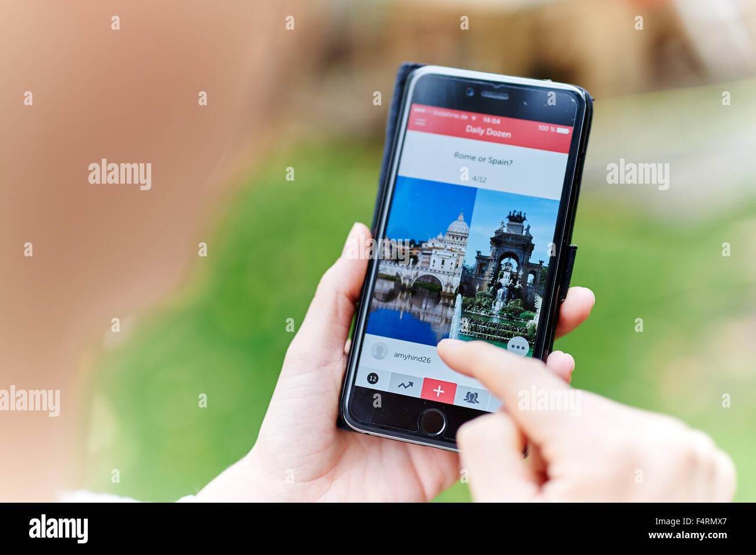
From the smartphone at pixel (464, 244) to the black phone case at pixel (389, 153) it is 4.6cm.
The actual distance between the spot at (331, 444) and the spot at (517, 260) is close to 9.6cm.
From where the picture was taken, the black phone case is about 27.8cm away.
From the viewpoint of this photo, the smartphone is 26.8cm away.
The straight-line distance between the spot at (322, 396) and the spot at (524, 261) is 8.9cm.
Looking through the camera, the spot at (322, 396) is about 27.0cm away.
